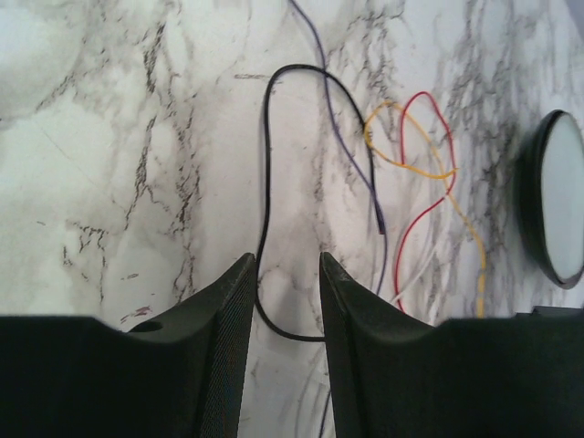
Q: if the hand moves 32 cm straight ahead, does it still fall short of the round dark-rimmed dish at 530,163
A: Nope.
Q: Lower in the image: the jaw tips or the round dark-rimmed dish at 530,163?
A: The jaw tips.
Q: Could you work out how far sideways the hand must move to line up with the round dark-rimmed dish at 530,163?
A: Right 9.7 in.
